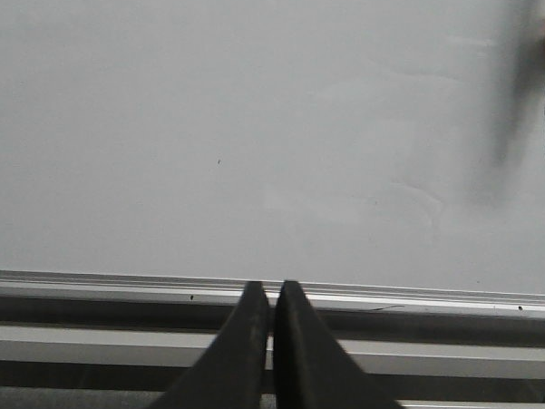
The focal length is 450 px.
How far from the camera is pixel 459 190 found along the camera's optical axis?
0.285 m

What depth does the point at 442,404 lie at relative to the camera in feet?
1.212

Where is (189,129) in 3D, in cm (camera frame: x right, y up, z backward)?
(-4.9, 4.4, -26.2)

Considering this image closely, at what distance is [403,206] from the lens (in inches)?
11.33

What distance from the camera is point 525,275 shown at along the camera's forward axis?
0.314 metres

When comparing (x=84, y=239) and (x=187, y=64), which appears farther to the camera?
(x=84, y=239)

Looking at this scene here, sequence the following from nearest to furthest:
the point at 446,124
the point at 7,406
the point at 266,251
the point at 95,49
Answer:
the point at 95,49
the point at 446,124
the point at 266,251
the point at 7,406

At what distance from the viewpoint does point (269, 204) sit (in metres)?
0.283

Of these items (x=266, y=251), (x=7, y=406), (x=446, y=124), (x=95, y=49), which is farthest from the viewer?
(x=7, y=406)

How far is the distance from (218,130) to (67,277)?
0.143 m

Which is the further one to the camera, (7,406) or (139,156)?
(7,406)

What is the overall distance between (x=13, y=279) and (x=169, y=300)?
4.01 inches

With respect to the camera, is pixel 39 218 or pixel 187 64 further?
pixel 39 218

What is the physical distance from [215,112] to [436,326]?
223 mm

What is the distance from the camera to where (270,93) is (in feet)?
0.837

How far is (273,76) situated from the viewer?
25.1 cm

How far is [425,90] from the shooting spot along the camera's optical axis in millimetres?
257

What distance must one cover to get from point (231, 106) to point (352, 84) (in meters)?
0.071

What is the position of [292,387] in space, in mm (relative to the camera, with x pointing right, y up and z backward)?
(3, -30, -74)

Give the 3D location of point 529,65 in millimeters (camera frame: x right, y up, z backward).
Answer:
(146, 79, -254)

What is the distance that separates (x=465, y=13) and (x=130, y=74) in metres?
0.187

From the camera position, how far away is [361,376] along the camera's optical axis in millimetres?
73

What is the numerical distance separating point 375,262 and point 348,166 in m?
0.073
